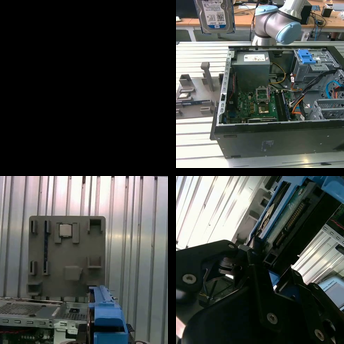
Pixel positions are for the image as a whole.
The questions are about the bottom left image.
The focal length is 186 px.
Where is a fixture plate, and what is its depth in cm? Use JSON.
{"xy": [66, 256], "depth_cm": 49.7}
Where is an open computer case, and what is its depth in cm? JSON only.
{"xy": [13, 309], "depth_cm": 38.0}
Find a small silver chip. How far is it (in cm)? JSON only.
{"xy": [65, 229], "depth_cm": 49.1}
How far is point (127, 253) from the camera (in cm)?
50.6
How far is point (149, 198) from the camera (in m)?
0.510
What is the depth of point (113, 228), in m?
0.508
